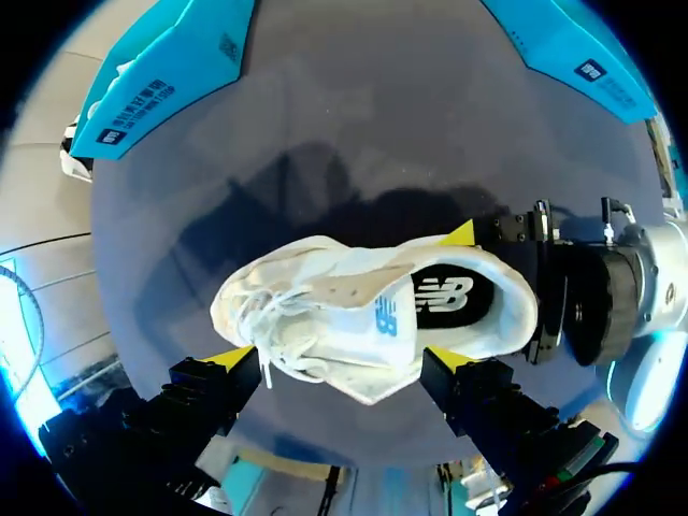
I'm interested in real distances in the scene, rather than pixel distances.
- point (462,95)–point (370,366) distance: 28.4cm
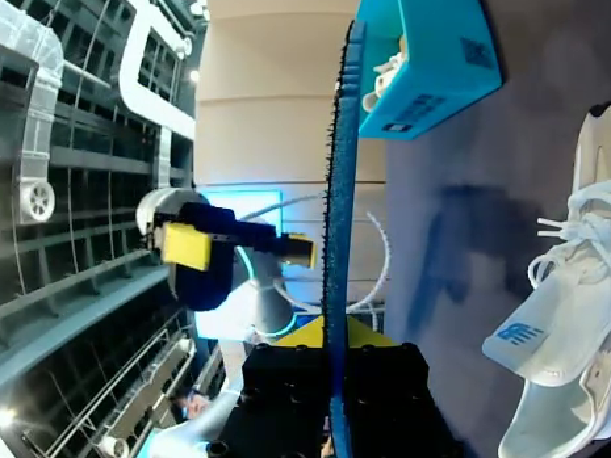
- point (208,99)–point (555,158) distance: 213.5cm
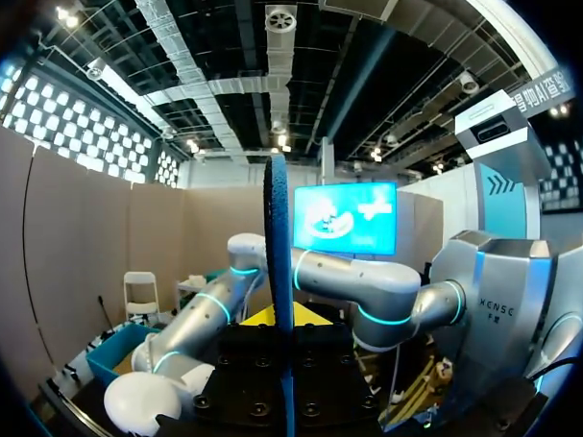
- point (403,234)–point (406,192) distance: 52.0cm
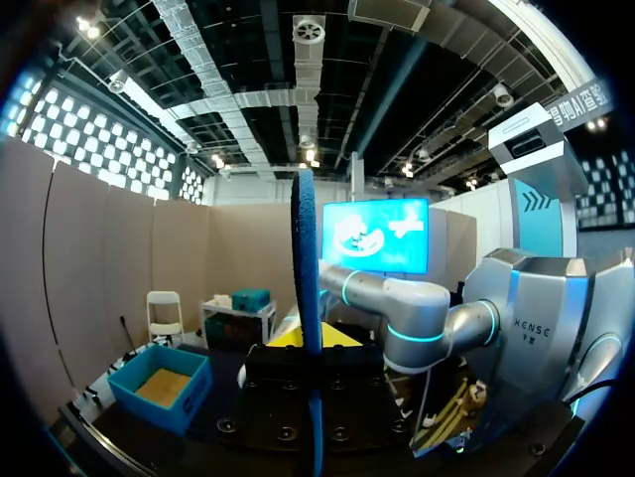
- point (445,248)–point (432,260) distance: 28.4cm
